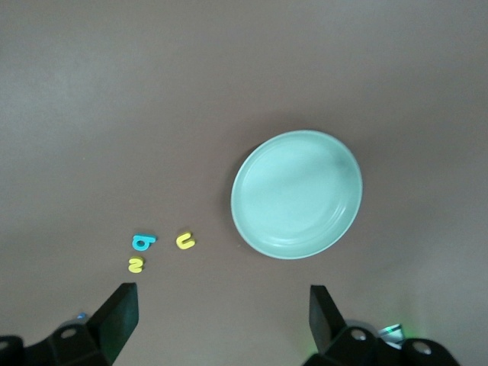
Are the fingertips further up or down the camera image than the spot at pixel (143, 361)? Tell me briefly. In the camera image, the fingertips appear further up.
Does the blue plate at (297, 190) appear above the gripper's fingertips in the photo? Yes.
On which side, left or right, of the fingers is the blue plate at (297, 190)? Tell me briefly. The blue plate at (297, 190) lies to the gripper's right.
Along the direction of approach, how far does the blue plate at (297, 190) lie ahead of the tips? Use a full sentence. The along-axis distance from the fingertips to the blue plate at (297, 190) works out to 291 millimeters.
